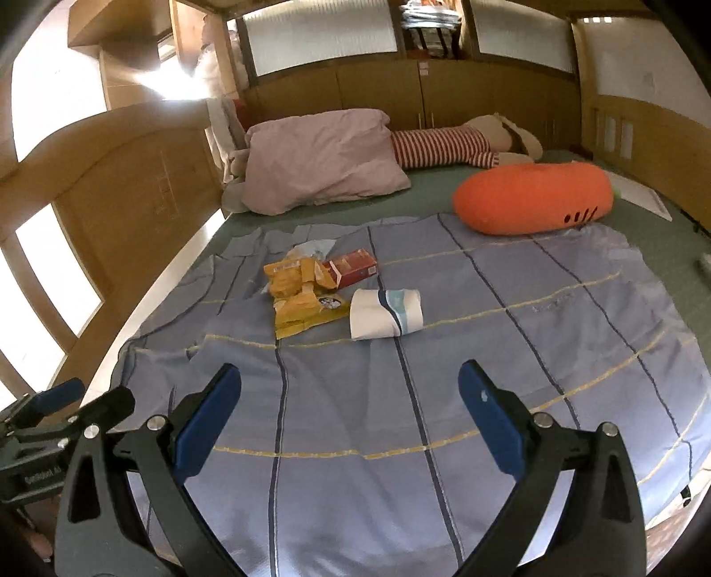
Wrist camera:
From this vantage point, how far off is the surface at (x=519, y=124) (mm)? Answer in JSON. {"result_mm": 1048}
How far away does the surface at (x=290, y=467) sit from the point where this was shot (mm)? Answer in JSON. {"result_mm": 225}
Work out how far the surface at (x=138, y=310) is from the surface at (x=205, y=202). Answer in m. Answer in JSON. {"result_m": 0.449}
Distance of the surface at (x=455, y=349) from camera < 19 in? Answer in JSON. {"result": true}
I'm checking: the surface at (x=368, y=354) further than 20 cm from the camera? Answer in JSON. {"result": true}
